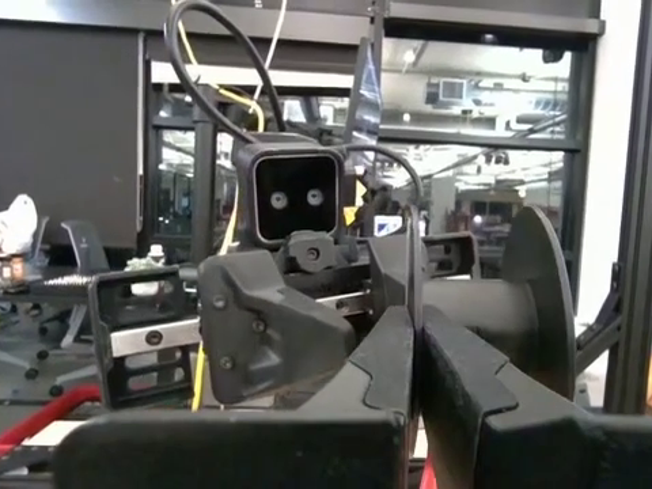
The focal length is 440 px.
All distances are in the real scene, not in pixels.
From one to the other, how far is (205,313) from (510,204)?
3.85 meters

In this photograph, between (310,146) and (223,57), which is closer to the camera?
(310,146)

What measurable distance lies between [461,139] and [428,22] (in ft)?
3.12

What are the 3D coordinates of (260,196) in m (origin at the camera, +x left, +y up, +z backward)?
(0.032, 0.024, -0.220)

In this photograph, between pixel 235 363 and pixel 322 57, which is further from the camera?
pixel 322 57

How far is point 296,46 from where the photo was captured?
307.9cm

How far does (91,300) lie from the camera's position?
0.18 meters

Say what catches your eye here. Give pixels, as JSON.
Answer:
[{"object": "thin black wire", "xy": [410, 265]}]

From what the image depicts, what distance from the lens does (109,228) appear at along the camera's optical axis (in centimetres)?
327.7

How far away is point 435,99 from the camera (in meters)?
3.65

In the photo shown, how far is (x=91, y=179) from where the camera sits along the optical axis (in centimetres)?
325.1

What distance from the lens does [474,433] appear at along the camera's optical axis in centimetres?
6.0

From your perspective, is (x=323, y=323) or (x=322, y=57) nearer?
(x=323, y=323)

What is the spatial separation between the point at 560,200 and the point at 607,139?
2.035 ft

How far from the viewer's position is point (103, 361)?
0.582 ft

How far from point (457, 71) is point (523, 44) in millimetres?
586

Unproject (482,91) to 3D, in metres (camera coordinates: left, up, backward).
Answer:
(-1.323, 1.288, -3.609)

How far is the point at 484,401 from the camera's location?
0.06 m
